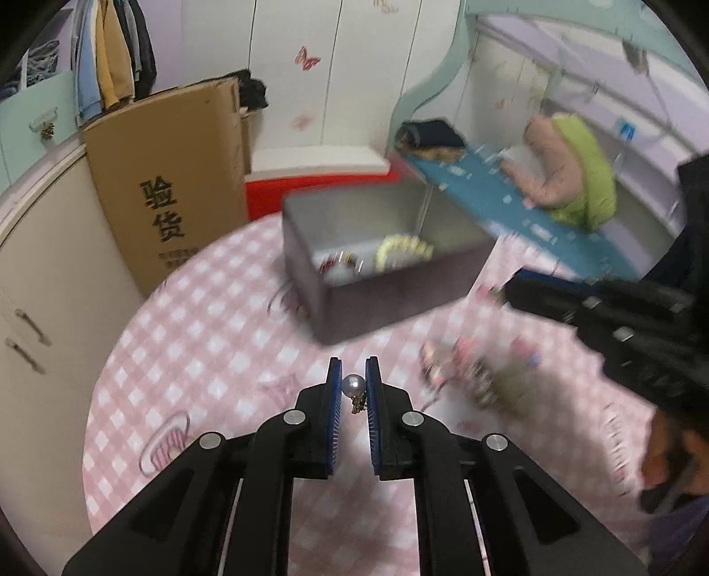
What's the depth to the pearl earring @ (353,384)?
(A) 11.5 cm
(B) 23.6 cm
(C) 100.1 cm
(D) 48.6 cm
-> A
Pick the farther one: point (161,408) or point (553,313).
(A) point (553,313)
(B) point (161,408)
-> B
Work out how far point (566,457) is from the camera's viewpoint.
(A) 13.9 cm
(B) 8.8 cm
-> A
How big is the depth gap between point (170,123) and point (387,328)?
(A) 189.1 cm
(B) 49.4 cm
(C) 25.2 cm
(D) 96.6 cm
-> C
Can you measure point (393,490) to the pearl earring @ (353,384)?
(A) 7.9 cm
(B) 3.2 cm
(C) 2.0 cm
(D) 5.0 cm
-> A
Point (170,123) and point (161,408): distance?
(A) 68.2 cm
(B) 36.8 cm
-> A
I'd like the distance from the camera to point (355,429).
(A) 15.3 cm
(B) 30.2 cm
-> A
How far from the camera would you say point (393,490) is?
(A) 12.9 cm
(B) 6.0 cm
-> A
